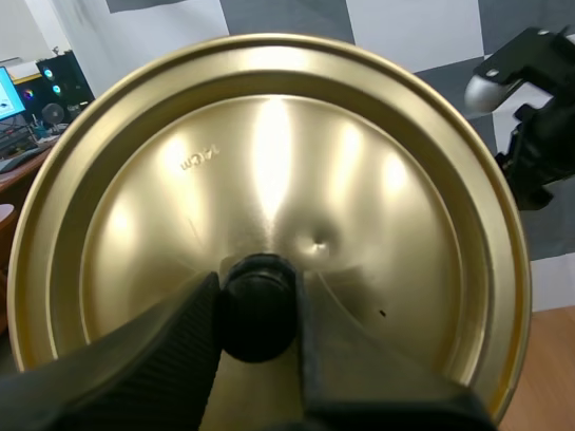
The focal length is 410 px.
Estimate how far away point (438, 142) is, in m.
0.144
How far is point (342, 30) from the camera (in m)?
0.531
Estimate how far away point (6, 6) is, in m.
3.505
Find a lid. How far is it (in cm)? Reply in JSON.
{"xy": [301, 148], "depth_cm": 14.9}
